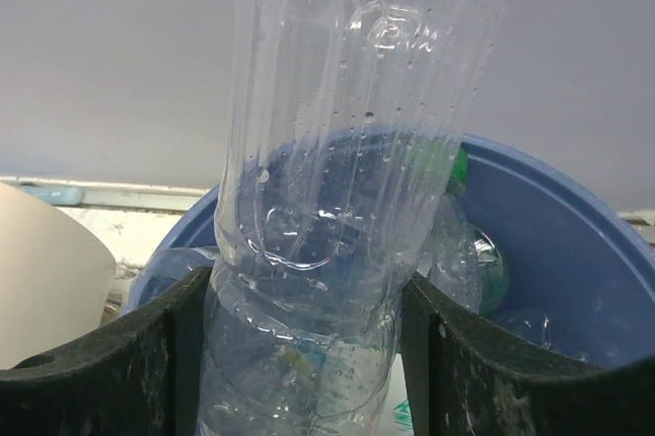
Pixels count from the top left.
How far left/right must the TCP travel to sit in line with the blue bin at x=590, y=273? 13.1 centimetres to the right
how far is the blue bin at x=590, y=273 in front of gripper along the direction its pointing about 2.8 centimetres
